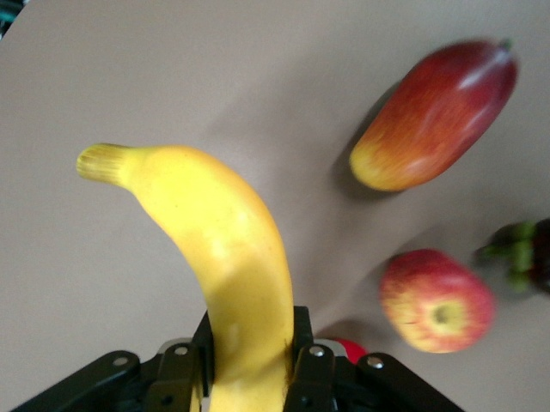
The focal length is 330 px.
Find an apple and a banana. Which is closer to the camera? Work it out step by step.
Apple: at (438, 305), depth ≈ 22.5 cm
Banana: at (224, 231), depth ≈ 12.3 cm
Comparison: 12.3 < 22.5
Closer: banana
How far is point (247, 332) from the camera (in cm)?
12.7
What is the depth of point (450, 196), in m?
0.27
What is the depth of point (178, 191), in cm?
12.5
